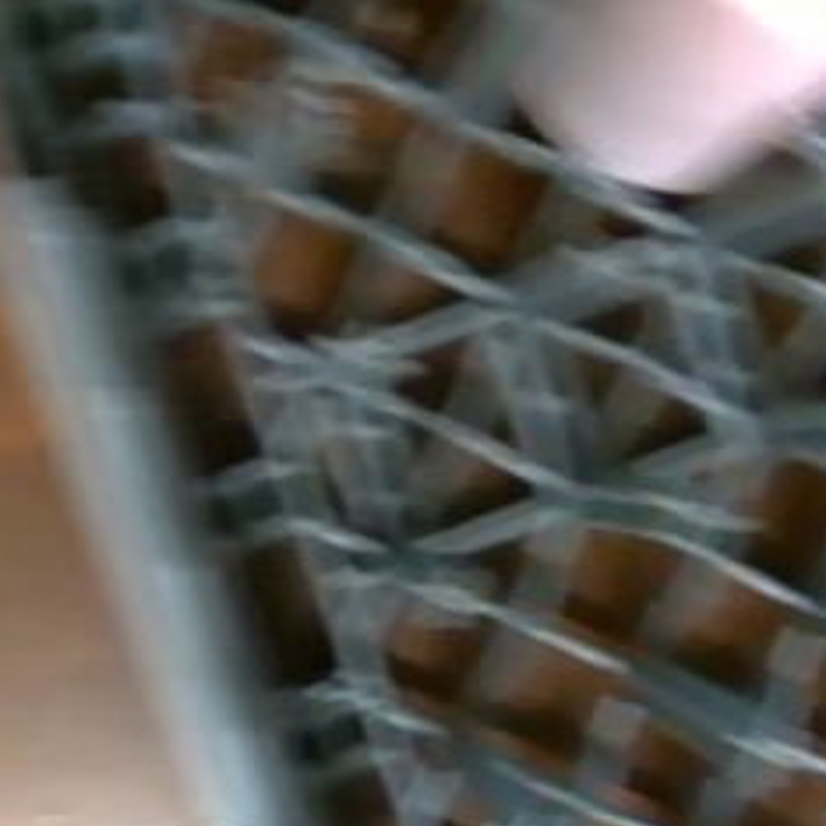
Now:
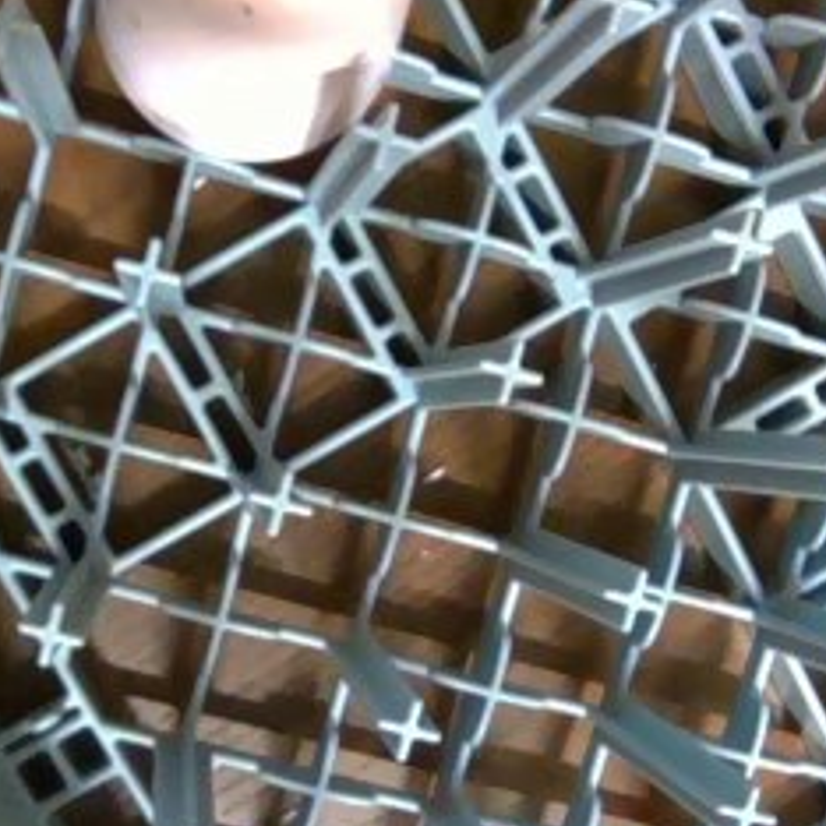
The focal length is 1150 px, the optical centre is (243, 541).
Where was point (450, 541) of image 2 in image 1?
[754, 590]
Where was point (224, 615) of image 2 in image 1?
[526, 620]
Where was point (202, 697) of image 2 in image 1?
[473, 698]
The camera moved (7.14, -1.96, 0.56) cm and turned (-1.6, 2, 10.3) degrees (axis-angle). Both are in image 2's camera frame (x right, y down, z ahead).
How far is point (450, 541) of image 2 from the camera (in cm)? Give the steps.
Match in image 1: (754, 590)
Lens distortion: small
With the camera's turn undone = (754, 590) rotated by (1.6, -2, -10.3) degrees = (705, 470)
Parallax in x = 705 - 450 = 255 px
Pixels from centre = 705 - 243 = 462 px
Depth = (focal length × move right - pixels from centre × move ahead) / parallax = (1150 × 7.14 - 462 × 0.56) / 255 = (8211 - 258.72) / 255 = 7952.28 / 255 = 31.2 cm
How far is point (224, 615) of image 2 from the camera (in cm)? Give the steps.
Match in image 1: (526, 620)
Lens distortion: small
With the camera's turn undone = (526, 620) rotated by (1.6, -2, -10.3) degrees = (490, 540)
Parallax in x = 490 - 224 = 266 px
Pixels from centre = 490 - 243 = 247 px
Depth = (focal length × move right - pixels from centre × move ahead) / parallax = (1150 × 7.14 - 247 × 0.56) / 266 = (8211 - 138.32) / 266 = 8072.68 / 266 = 30.3 cm
